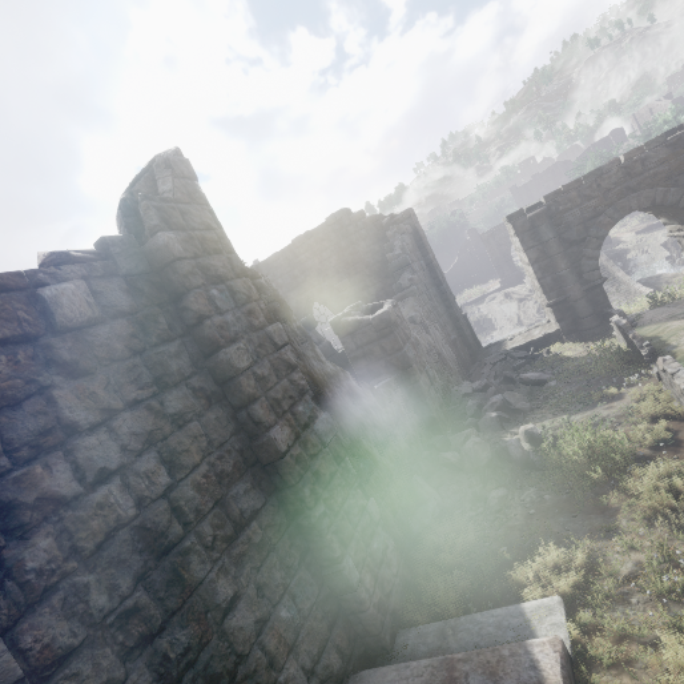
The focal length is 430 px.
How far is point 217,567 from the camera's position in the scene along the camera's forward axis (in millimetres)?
3987

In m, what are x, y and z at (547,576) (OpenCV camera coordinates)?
(2.53, 2.89, 5.14)

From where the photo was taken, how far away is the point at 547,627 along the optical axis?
430 cm

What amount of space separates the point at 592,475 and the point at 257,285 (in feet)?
19.3

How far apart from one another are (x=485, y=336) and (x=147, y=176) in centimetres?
3660

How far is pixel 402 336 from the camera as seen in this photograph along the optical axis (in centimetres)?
1032

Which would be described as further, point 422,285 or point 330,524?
point 422,285

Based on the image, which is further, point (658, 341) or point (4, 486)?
point (658, 341)

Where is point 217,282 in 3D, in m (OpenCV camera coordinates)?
(-1.51, -0.72, 5.24)

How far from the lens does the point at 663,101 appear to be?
61.4 meters

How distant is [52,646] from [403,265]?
586 inches

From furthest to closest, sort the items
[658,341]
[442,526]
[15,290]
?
[658,341], [442,526], [15,290]

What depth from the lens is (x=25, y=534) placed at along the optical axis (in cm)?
287

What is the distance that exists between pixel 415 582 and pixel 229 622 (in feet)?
11.1

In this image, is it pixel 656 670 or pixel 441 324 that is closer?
pixel 656 670

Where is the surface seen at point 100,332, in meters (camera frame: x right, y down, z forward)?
(-2.21, -0.09, 3.96)

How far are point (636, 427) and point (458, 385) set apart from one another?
7.29m

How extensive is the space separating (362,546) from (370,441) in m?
2.18

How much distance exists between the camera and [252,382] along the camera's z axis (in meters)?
4.98

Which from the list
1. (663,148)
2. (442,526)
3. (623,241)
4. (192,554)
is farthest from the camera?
(623,241)

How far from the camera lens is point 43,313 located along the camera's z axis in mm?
3564

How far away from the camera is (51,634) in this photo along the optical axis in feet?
9.10

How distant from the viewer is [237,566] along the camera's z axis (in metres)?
4.17
